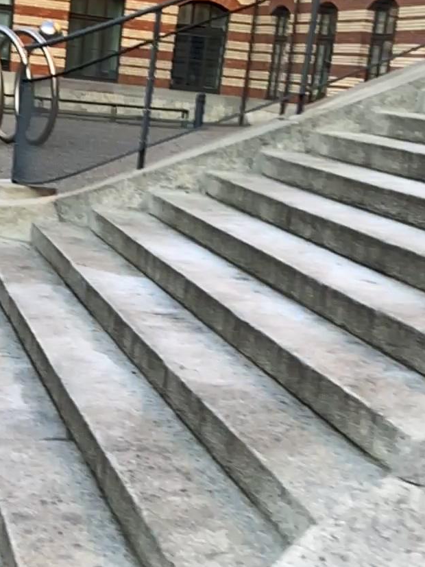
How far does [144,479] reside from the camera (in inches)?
119

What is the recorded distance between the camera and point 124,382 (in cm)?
391

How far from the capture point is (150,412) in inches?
142

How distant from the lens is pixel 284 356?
3659mm

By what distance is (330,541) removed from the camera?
88.5 inches

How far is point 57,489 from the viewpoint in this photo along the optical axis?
10.5 feet

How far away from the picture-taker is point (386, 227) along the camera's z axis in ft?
15.2
